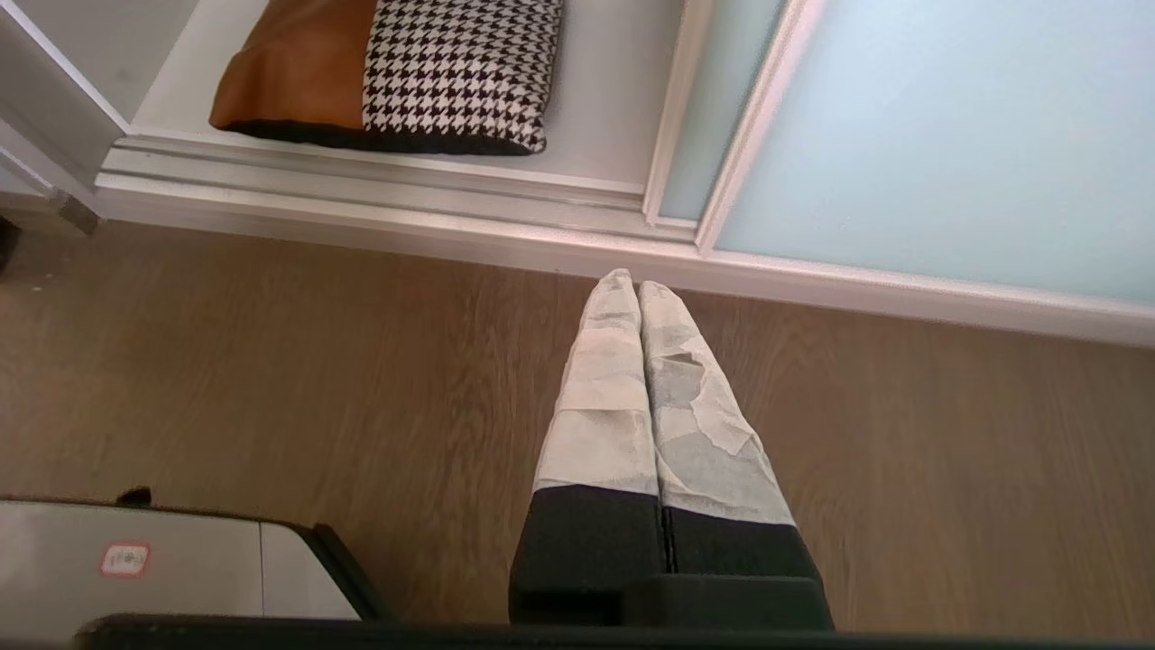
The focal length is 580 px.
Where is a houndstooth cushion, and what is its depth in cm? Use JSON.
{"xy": [458, 57], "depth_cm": 70.3}
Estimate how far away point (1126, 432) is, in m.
0.80
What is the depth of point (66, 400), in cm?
72.8
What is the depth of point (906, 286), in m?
0.77
